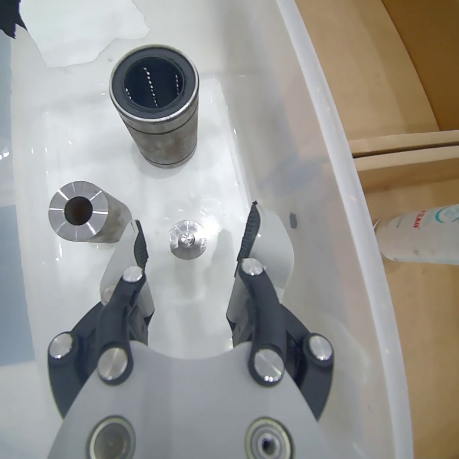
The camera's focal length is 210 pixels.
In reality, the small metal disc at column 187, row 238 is 3.0 cm wide.
